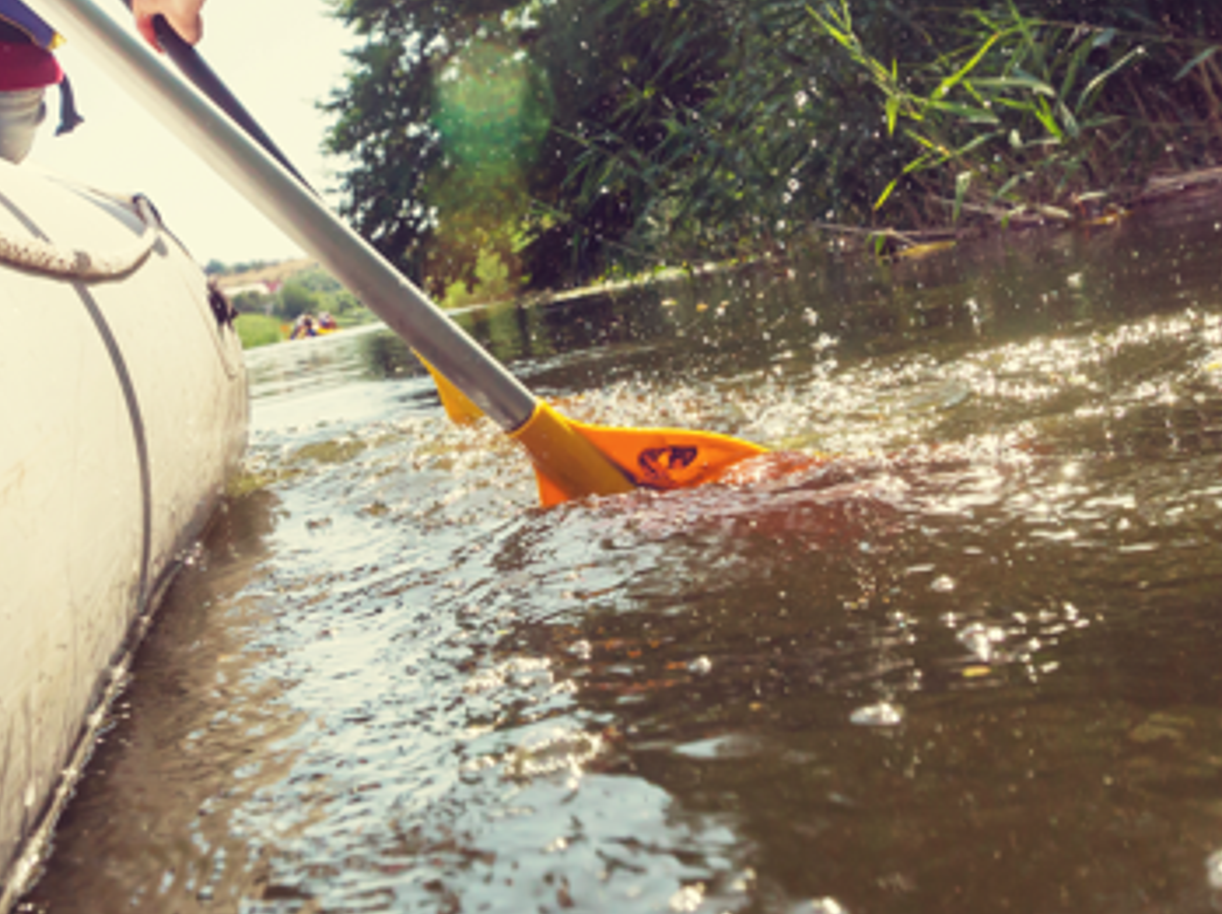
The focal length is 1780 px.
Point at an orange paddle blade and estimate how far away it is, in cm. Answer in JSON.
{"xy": [621, 457], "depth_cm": 145.3}
